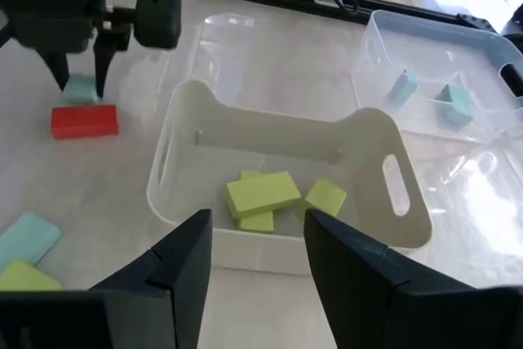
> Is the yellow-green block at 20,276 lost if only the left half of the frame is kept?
no
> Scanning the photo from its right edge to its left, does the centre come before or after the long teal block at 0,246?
before
